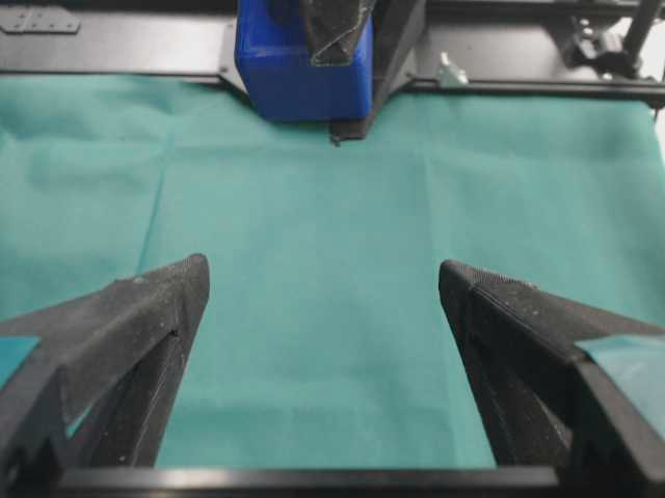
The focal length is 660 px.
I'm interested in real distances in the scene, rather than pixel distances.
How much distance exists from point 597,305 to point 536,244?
0.235 feet

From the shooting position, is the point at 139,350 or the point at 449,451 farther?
the point at 449,451

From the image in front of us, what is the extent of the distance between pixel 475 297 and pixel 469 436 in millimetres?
347

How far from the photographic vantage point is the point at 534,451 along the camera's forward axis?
123 millimetres

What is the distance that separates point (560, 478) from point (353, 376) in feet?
1.29

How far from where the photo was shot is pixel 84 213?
0.57m

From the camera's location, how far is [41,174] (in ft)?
1.95

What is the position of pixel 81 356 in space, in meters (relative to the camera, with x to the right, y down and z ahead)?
(-0.035, 0.017, 0.098)

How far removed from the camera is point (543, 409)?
0.422 ft

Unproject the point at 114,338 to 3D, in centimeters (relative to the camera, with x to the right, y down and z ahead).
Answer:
(-3.4, 1.6, 11.0)

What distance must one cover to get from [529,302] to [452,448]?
355 millimetres

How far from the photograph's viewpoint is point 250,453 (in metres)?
0.45

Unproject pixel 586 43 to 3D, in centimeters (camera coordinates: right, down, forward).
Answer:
(30.0, -22.9, 74.3)

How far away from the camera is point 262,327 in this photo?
504 mm

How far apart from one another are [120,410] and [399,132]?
0.54 metres

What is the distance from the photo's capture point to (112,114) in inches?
25.39

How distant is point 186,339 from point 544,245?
0.47 metres

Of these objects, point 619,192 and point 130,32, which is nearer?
point 619,192

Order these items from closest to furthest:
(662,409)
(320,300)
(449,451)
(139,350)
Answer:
(662,409), (139,350), (449,451), (320,300)

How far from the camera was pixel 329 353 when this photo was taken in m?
0.49

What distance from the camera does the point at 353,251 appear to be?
55.1 centimetres

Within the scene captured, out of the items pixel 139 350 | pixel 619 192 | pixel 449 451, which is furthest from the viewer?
pixel 619 192

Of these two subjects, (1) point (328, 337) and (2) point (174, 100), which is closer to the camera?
(1) point (328, 337)
